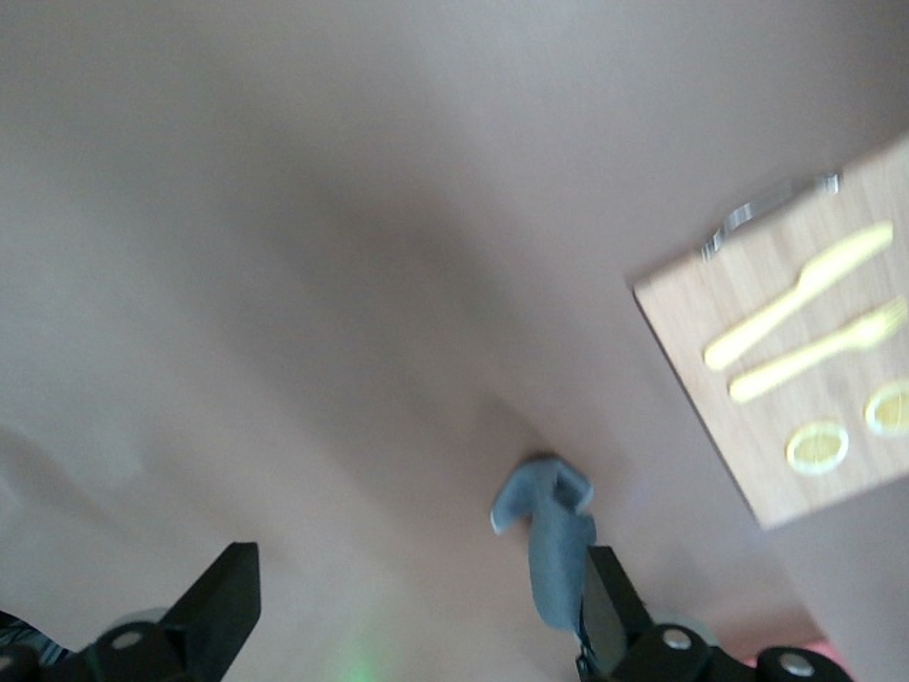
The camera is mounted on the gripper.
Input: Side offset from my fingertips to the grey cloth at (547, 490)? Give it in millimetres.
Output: 101 millimetres to the right
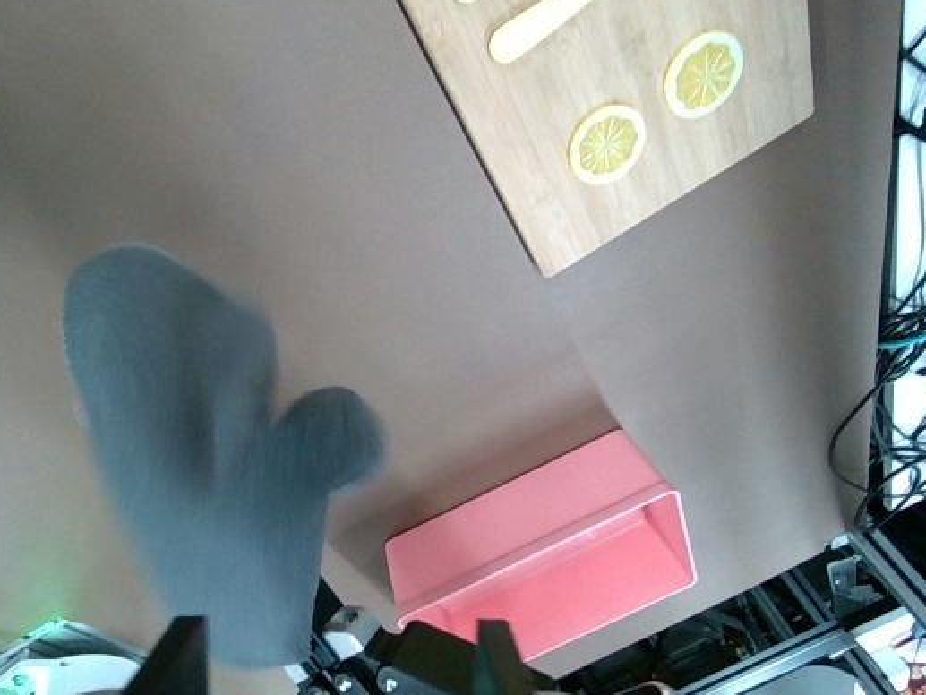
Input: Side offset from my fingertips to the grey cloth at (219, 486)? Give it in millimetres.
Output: 56 millimetres to the left
